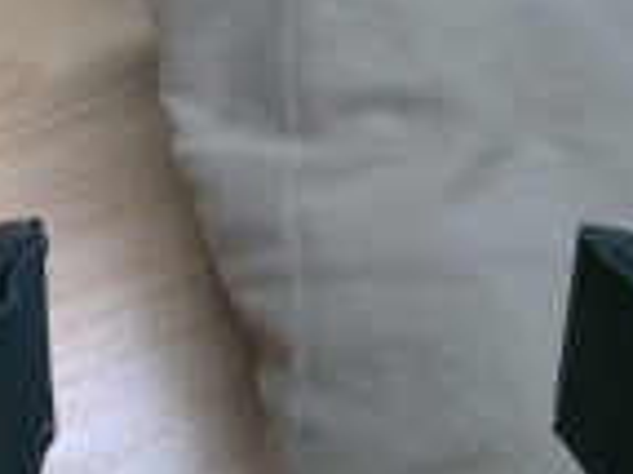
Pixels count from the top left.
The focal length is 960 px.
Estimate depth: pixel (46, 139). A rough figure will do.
Depth: 213 mm.
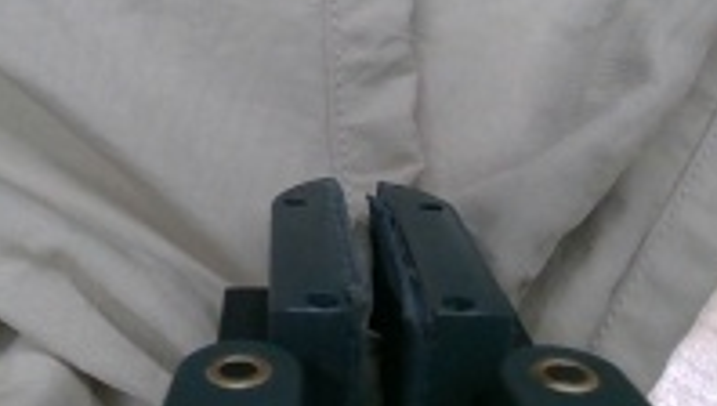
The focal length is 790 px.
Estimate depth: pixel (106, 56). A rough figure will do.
Depth: 130 mm.
